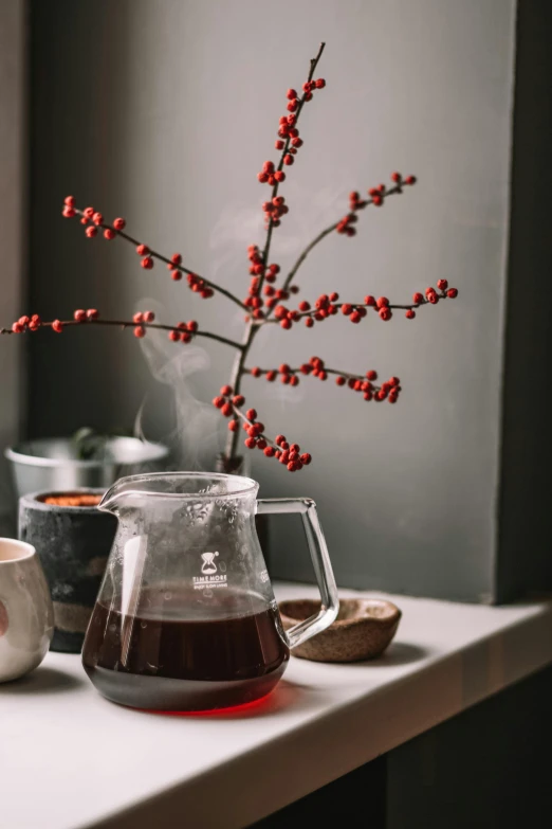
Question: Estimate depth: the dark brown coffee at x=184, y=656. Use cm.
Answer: 88.1 centimeters.

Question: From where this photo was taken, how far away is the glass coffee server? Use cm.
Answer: 90.0 centimeters.

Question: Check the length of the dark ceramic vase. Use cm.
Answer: 10.0 centimeters.

